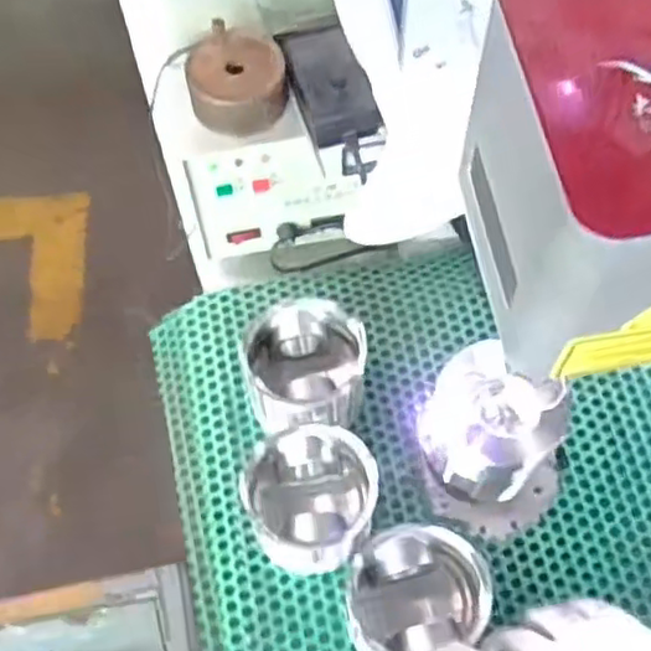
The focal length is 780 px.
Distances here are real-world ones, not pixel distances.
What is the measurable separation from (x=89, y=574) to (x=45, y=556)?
90 mm

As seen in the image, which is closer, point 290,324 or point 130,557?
point 290,324

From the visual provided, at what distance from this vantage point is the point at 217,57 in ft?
2.007

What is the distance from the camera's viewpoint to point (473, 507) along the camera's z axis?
0.617 metres

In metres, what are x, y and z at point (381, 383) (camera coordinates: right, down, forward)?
(0.047, 0.049, 0.653)

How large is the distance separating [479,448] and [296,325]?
16.9 cm

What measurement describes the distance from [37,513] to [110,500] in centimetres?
14.1

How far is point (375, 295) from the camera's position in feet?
2.285

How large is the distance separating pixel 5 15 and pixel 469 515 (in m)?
2.134

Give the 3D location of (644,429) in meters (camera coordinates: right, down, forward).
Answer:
(0.258, 0.085, 0.633)

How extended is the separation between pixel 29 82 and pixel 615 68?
2298mm

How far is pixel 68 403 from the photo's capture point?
4.772 ft

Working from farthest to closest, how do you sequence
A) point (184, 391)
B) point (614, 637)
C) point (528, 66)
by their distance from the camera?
1. point (184, 391)
2. point (614, 637)
3. point (528, 66)

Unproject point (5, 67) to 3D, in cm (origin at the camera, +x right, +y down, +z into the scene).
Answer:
(-90.2, -72.1, 227.5)

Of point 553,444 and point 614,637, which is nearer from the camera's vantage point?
point 614,637

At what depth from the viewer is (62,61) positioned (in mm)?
2242

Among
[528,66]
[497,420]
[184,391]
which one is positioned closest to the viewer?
[528,66]

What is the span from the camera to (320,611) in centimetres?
56.2

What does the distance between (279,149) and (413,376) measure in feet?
0.703

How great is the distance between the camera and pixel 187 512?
0.610m

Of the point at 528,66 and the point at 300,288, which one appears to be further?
the point at 300,288

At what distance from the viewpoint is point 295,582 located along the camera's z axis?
57.3cm

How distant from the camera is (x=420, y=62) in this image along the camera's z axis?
42.2 centimetres
